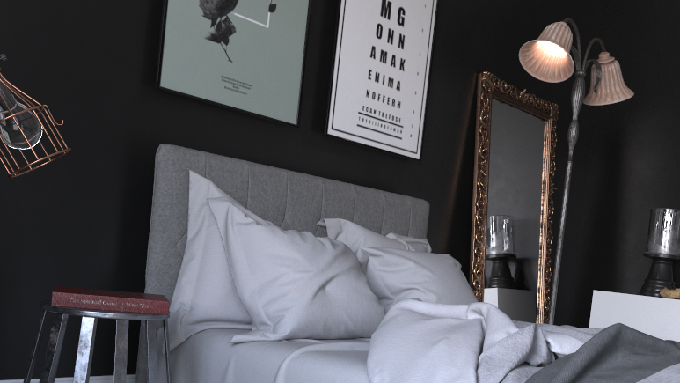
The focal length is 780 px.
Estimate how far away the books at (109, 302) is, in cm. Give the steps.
Edge pixels: (51, 296), (169, 306)
Physical size ≈ 39.2 cm
Size in the image = √((169 - 51)² + (306 - 296)²) = 118 px
Depth = focal length × physical size / size in the image = 780 × 39.2 / 118 = 259.1 cm
